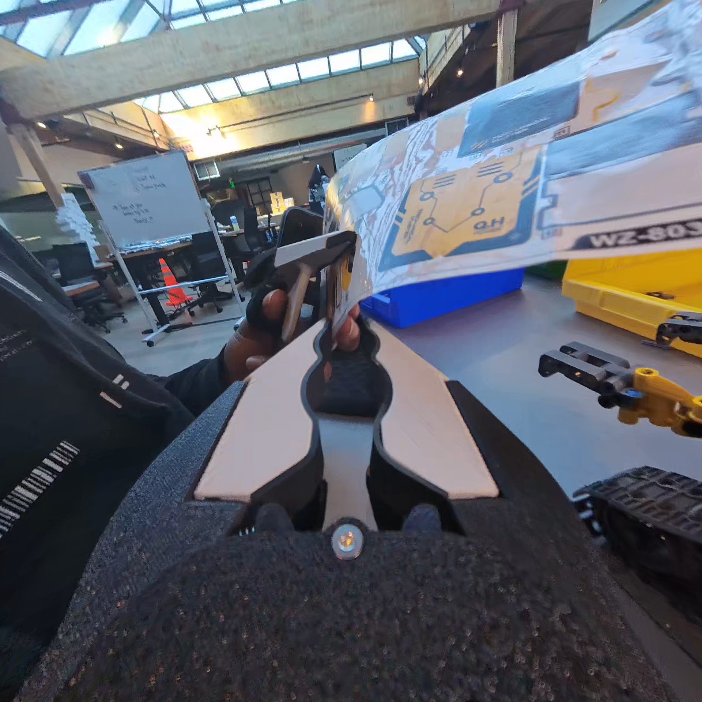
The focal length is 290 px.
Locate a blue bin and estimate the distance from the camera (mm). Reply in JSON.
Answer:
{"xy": [437, 296], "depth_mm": 480}

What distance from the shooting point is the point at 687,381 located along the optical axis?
266 millimetres

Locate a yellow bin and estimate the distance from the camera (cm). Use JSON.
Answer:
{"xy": [626, 292], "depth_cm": 33.5}

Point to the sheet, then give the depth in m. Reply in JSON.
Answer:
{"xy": [475, 190], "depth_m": 0.108}

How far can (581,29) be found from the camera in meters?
4.729

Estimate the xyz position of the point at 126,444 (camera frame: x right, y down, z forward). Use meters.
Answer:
(-0.137, 0.057, 0.179)

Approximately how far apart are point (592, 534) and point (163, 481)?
217mm

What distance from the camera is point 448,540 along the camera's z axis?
0.052m

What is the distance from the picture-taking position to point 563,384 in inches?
11.50

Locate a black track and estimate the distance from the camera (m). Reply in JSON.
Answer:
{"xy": [653, 509], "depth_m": 0.128}

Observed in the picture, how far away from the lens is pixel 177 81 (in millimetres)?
4291

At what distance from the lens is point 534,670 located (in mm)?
39

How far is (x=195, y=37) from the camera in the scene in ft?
13.443

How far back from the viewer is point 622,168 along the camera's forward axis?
3.30 inches

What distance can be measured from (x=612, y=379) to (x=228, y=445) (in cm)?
17.2

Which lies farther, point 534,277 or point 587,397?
point 534,277

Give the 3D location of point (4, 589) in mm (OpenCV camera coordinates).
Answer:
(-129, 89, 110)

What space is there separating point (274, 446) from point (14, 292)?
8.39 inches

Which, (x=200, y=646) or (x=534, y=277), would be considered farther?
(x=534, y=277)

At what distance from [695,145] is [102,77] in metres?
6.731

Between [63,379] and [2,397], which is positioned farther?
[63,379]
